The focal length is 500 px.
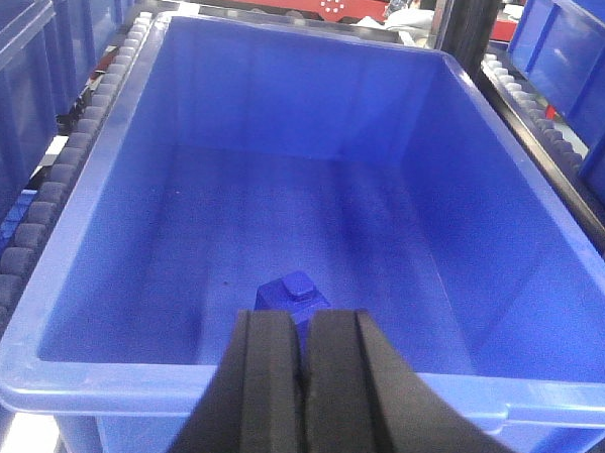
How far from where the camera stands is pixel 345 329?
0.103 m

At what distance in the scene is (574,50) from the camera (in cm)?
76.1

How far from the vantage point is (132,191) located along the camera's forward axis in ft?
1.330

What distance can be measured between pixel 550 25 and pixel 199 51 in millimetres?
605

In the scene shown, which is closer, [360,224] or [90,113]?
[360,224]

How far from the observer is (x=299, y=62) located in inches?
23.71

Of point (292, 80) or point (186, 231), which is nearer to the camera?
point (186, 231)

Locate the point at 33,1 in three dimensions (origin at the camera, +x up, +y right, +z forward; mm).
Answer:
(246, -293, 538)

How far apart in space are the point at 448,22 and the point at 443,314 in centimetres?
47.0

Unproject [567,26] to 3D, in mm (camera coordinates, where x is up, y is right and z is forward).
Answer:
(319, 421, 787)

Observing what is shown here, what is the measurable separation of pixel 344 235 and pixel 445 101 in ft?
0.648

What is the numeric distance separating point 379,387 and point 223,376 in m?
0.027

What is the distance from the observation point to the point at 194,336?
1.434ft

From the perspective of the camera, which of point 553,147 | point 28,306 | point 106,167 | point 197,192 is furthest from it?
point 553,147

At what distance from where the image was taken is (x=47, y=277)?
0.856ft

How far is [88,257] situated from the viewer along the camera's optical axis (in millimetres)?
299

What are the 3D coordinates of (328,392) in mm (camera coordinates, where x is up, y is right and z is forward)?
(-28, 4, 85)

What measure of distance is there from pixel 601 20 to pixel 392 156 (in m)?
0.402

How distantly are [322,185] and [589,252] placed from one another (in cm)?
35.5

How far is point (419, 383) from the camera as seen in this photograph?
0.086 metres

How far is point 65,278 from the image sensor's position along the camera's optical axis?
0.263m

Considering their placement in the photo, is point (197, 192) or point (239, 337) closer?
point (239, 337)

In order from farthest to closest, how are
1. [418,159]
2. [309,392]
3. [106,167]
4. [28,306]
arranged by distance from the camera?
[418,159], [106,167], [28,306], [309,392]
